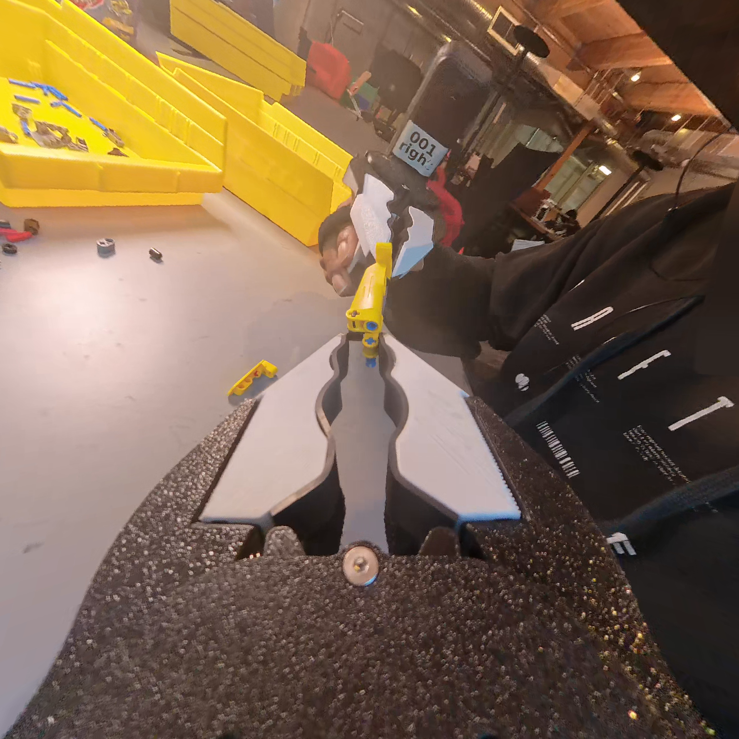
Distance between the spot at (463, 163) and the spot at (5, 393) please
(Unit: millimeters)
5522 mm
Tell me the distance from the viewpoint to the spot at (66, 240). (Unit: millimeters)
258 mm
From the camera, how far is the spot at (73, 298)? (Unit: millimeters)
225 mm
Judging from the image, how far is the spot at (405, 422) from the spot at (73, 298)? (Unit: millimeters)
271 mm
Where along the depth axis is the spot at (20, 302), counting from the camera? (Unit: millimeters)
205 mm
Could you check if the spot at (590, 672) is closer to the camera than 20 mm?
no
